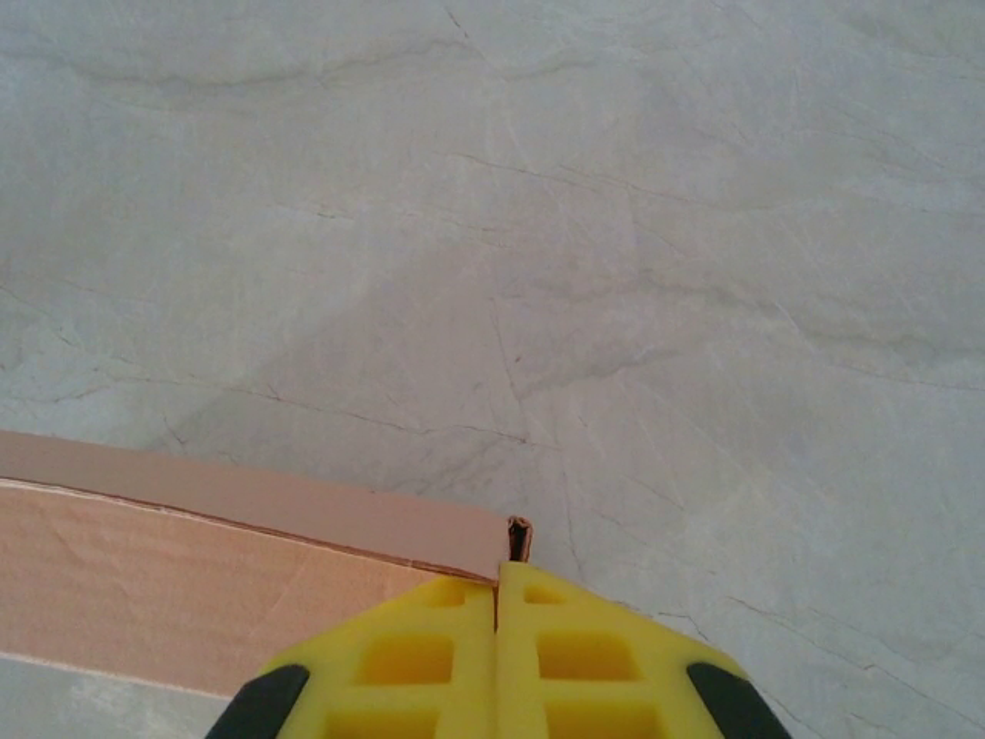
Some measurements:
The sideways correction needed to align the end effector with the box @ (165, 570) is 0.061 metres left.
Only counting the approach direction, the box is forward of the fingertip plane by 0.016 metres.
